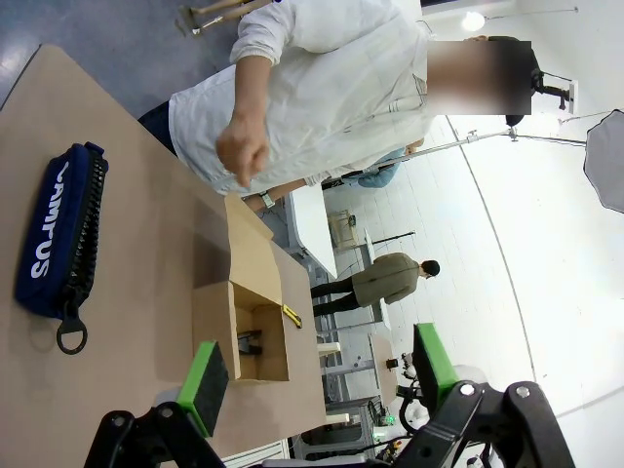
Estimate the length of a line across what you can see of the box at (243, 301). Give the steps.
Physical size ≈ 39.7 cm
Endpoints: (243, 203), (243, 380)
Size in the image = 380 − 203 = 177 px
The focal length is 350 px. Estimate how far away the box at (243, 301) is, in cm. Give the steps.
Distance from the camera = focal length × physical size ÷ size in the image = 350 × 39.7 ÷ 177 = 78.5 cm
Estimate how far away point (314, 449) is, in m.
2.51
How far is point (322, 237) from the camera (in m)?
1.75
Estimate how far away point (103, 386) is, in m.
0.38
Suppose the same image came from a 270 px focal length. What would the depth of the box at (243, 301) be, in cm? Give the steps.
Distance from the camera = focal length × physical size ÷ size in the image = 270 × 39.7 ÷ 177 = 60.6 cm
